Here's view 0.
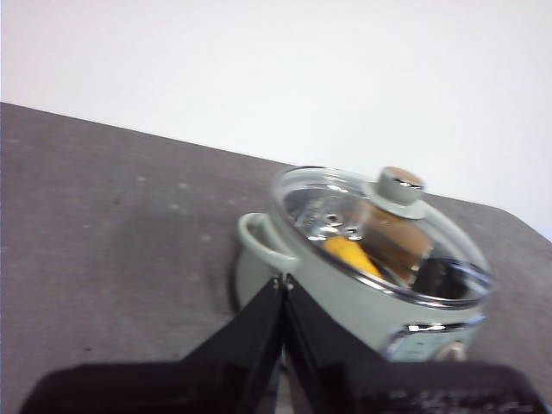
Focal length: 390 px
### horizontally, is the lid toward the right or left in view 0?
Right.

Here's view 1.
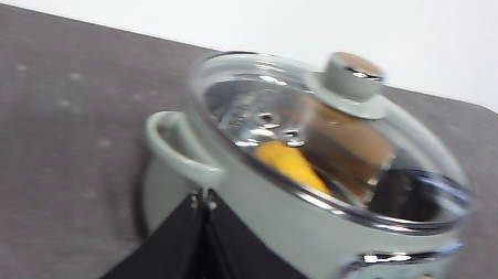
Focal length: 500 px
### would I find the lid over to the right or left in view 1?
Right.

